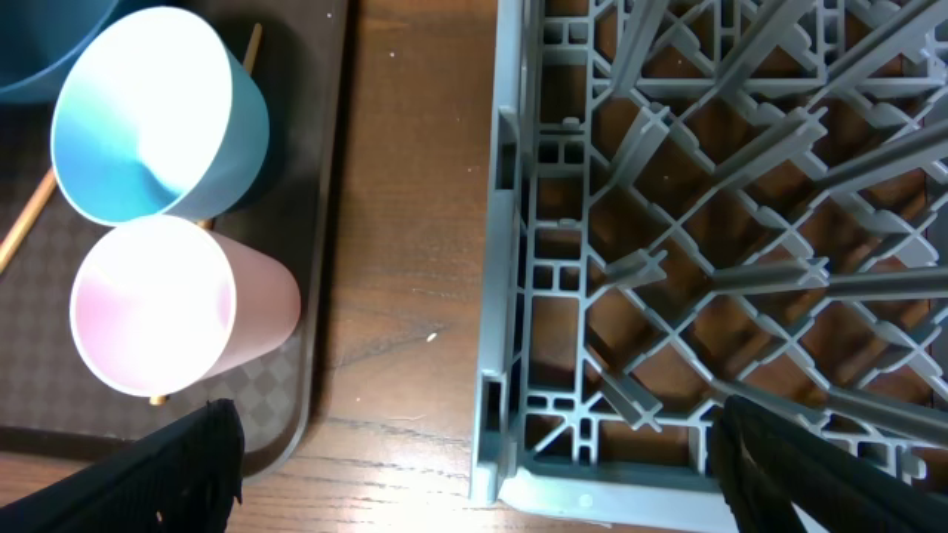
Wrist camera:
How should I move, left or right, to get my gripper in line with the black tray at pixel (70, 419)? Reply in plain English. Relative to the gripper, the black tray is on the left.
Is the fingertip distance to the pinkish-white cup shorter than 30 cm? yes
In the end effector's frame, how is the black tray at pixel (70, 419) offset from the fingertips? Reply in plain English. The hand-frame displacement from the fingertips to the black tray at pixel (70, 419) is 24.7 cm left, 13.8 cm down and 15.4 cm forward.
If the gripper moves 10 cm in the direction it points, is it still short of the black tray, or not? yes
